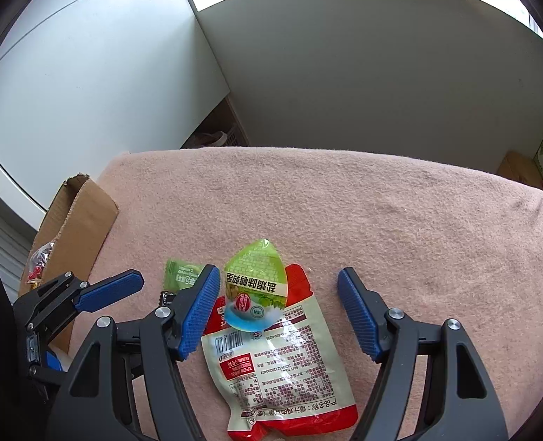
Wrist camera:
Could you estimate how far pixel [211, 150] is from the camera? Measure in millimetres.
Depth: 225 millimetres.
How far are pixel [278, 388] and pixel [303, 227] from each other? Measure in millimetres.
~102 millimetres
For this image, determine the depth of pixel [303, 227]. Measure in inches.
The camera is 5.7 inches from pixel [303, 227].
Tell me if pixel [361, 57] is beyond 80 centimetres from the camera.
no
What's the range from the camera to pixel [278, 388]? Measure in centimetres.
Estimated at 8.6 centimetres.
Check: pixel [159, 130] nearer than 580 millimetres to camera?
yes
